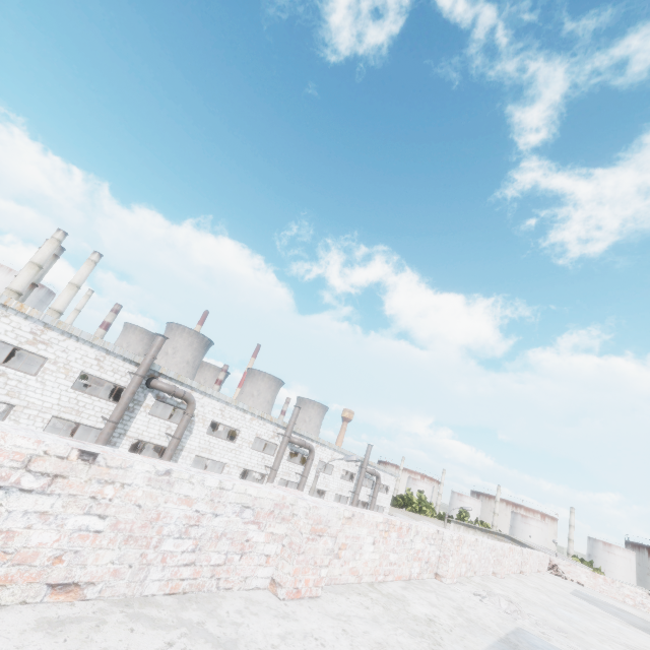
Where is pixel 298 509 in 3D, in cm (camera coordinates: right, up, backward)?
(-27, -185, -327)

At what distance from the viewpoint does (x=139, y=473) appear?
2.21 metres

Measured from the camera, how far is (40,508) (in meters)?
1.82

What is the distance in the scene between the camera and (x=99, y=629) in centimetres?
180

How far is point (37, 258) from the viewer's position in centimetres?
6278

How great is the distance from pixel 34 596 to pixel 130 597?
22.6 inches

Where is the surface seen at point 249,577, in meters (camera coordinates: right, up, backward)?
(-0.67, -2.24, -2.89)

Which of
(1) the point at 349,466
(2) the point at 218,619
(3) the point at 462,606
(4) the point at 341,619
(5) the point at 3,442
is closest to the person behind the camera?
(5) the point at 3,442

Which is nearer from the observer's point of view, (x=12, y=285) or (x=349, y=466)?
(x=349, y=466)

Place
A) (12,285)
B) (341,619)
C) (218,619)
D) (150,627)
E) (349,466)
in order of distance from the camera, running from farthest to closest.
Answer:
(12,285) → (349,466) → (341,619) → (218,619) → (150,627)

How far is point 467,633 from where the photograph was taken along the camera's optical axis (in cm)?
385

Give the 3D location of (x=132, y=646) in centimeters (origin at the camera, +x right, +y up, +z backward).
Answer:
(-104, -174, -176)

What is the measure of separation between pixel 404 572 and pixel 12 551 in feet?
17.1

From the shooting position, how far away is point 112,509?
2.08 m

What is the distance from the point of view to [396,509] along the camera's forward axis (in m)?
69.9

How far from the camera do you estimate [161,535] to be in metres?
2.32

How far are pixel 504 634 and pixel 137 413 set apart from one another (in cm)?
2112

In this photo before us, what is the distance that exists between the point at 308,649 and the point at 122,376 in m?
20.9

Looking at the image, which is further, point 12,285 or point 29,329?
point 12,285

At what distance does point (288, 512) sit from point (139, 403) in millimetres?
20492

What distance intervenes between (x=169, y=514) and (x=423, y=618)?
339 cm

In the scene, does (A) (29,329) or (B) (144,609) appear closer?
(B) (144,609)

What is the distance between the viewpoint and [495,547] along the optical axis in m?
9.21
